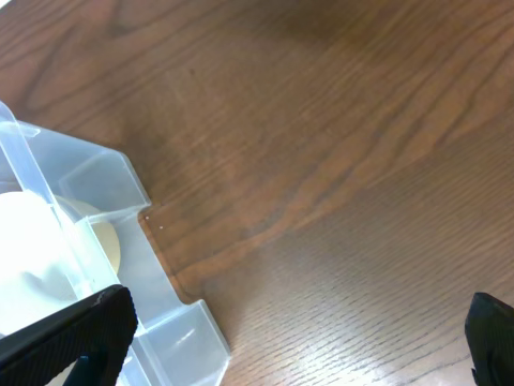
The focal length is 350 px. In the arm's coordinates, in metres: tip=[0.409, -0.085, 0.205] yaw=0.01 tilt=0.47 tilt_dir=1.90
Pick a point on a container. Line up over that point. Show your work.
Container: pixel (16, 157)
Going straight down, the gripper lands at: (335, 234)
Gap right in the picture ≈ -0.186 m
Gap up in the picture ≈ 0.057 m
Picture right, in the arm's axes = (cos(yaw), sin(yaw)) = (cos(0.01), sin(0.01)) = (1.000, 0.010)
Picture up, in the arm's axes = (-sin(yaw), cos(yaw)) = (-0.010, 1.000)
Move = gap right × picture right + gap up × picture up = -0.186 × (1.000, 0.010) + 0.057 × (-0.010, 1.000) = (-0.187, 0.055) m
Target = tip + move = (0.409, -0.085) + (-0.187, 0.055) = (0.222, -0.030) m
Length of the move = √((-0.187)² + 0.055²) = 0.195 m
Lined up to begin with (within 0.02 m)? 0.195 ≥ 0.02, so no
